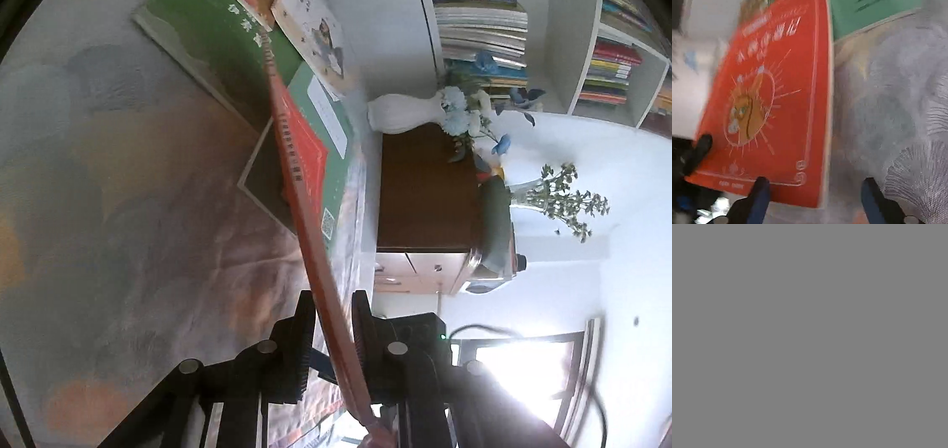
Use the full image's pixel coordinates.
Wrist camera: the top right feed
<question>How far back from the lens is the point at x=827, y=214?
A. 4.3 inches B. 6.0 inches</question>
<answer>B</answer>
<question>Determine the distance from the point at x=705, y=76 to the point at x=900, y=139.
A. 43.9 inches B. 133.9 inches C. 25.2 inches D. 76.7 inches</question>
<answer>D</answer>
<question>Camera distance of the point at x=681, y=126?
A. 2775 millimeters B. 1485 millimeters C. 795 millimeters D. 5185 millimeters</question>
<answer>B</answer>
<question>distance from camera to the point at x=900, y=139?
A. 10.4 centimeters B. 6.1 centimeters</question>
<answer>A</answer>
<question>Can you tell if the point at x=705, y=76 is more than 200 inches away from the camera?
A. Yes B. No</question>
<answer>B</answer>
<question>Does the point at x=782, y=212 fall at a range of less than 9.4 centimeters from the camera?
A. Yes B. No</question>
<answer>B</answer>
